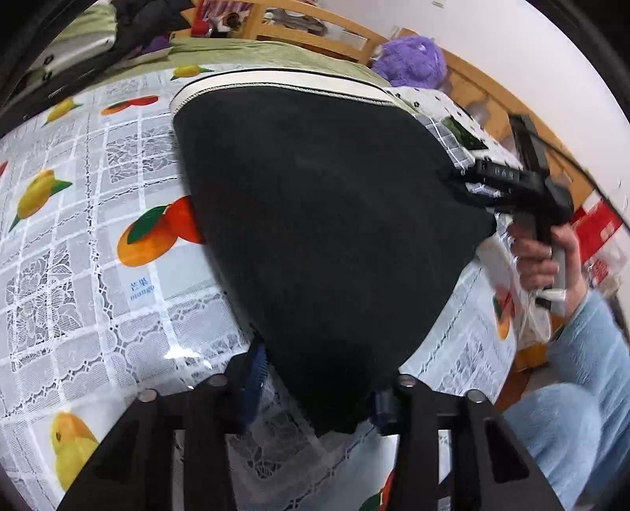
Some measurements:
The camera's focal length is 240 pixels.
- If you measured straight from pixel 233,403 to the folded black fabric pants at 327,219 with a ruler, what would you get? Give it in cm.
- It comes to 10.1 centimetres.
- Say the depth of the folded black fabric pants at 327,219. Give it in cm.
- Approximately 13.1 centimetres.
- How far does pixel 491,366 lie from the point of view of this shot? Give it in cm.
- 17.6 centimetres or so.
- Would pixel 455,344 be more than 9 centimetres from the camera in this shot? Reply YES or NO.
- YES
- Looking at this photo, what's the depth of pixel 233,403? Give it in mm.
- 69 millimetres.
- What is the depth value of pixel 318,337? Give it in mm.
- 107 millimetres.
